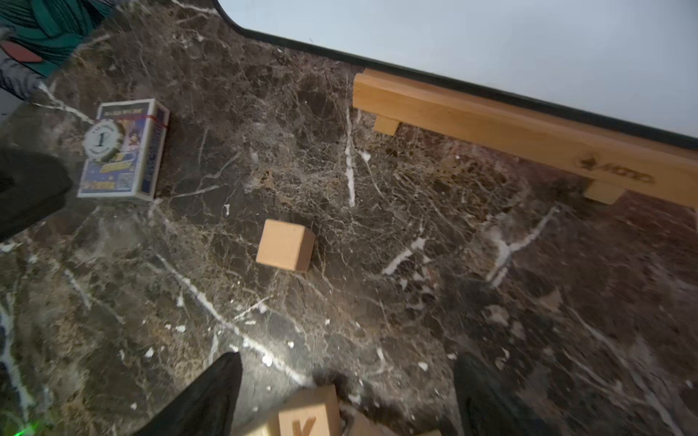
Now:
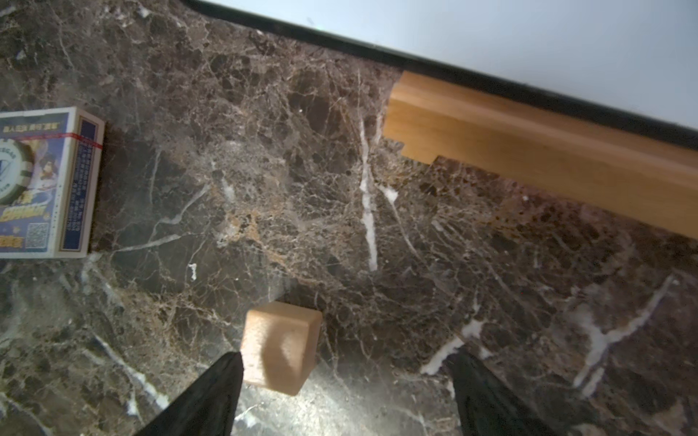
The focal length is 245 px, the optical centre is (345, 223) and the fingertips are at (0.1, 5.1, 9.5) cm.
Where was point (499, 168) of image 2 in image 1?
[432, 126]
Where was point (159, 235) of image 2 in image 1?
[204, 186]
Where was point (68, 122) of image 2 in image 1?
[149, 108]
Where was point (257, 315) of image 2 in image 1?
[269, 223]
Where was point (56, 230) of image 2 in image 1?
[137, 178]
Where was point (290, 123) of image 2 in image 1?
[298, 110]
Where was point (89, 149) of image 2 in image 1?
[160, 128]
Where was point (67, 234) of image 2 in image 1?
[143, 181]
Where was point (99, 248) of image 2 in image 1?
[161, 195]
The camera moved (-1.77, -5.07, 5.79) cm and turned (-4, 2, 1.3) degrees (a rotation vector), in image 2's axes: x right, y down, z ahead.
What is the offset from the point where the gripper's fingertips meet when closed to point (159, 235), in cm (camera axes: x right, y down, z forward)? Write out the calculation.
Match in image 1: (204, 186)
Lens distortion: small
With the camera's turn undone = (204, 186) rotated by (4, -2, -1.3) degrees = (189, 171)
Parallax in y = 171 - 235 = -64 px
Pixels from centre = 171 - 223 = -52 px
Depth = (focal length * move down - pixels from centre * move ahead) / parallax = (245 * (-5.07) - (-52) * 5.79) / (-64) = (-1242.15 - (-301.08)) / (-64) = -941.07 / (-64) = 14.7 cm
Right of the camera = (x - centre x) * depth / focal length = (159 - 345) * 14.7 / 245 = -11.2 cm
Down from the camera = (y - centre y) * depth / focal length = (235 - 223) * 14.7 / 245 = 0.7 cm
Offset = (right, down, depth) - fingertips = (-11.2, 0.7, 14.7) - (0.1, 5.1, 9.5) = (-11.3, -4.4, 5.2) cm
Would closing now pinch that exact spot? no
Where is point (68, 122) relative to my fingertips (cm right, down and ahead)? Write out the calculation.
Match in image 1: (149, 108)
Lens distortion: small
With the camera's turn undone = (149, 108) rotated by (4, -2, -1.3) degrees = (124, 87)
Parallax in x = 124 - 68 = 56 px
Pixels from centre = 124 - 345 = -221 px
Depth = (focal length * move right - pixels from centre * move ahead) / parallax = (245 * (-1.77) - (-221) * 5.79) / 56 = (-433.65 - (-1279.59)) / 56 = 845.94 / 56 = 15.1 cm
Right of the camera ~ -17.1 cm
Down from the camera ~ -5.8 cm
Offset = (right, down, depth) - fingertips = (-17.1, -5.8, 15.1) - (0.1, 5.1, 9.5) = (-17.2, -10.9, 5.6) cm
Would closing now pinch that exact spot? no
